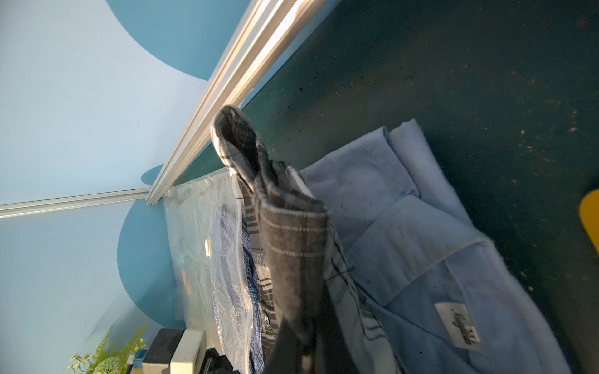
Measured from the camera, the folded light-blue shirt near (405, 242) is 14.8 cm away.
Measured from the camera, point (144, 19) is 19.8 cm away.
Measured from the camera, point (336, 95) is 22.2 cm away.
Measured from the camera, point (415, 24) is 16.2 cm away.
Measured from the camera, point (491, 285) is 11.3 cm away.
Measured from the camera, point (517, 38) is 12.3 cm away.
